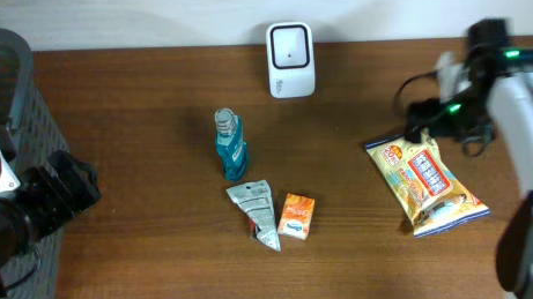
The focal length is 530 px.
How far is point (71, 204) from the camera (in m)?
0.553
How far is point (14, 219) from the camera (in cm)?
49.9
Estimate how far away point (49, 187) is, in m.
0.544
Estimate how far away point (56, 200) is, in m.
0.547
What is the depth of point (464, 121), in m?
0.775
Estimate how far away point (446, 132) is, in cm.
81.2
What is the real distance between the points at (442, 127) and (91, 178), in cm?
51.2
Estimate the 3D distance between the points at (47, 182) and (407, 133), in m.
0.572
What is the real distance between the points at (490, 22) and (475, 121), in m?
0.138
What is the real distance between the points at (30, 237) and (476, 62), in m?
0.552
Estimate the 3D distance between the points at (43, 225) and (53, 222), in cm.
1.1
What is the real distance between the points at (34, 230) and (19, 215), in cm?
2.7
